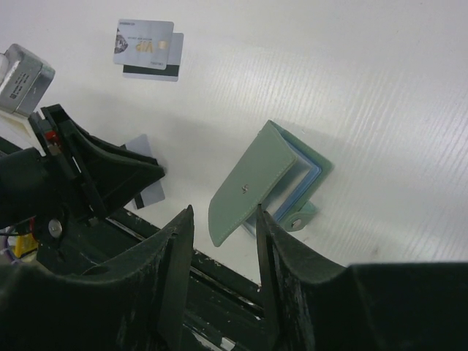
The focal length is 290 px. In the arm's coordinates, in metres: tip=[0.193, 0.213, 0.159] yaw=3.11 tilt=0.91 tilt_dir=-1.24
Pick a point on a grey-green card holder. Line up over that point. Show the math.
Grey-green card holder: pixel (252, 186)
Where the gripper would land: (289, 192)
Offset right in the picture ≈ -0.021 m
Offset up in the picture ≈ 0.008 m
Picture right, in the arm's axes = (cos(yaw), sin(yaw)) = (cos(3.11), sin(3.11)) = (-1.000, 0.032)
Picture up, in the arm's axes = (-sin(yaw), cos(yaw)) = (-0.032, -1.000)
Move = offset right · picture right + offset up · picture up = -0.021 · (-1.000, 0.032) + 0.008 · (-0.032, -1.000) = (0.021, -0.009) m
Goal = tip + move = (0.193, 0.213) + (0.021, -0.009) = (0.214, 0.204) m
Length of the move = √(0.021² + (-0.009)²) = 0.023 m
Already lined up (within 0.02 m)? 0.023 ≥ 0.02, so no
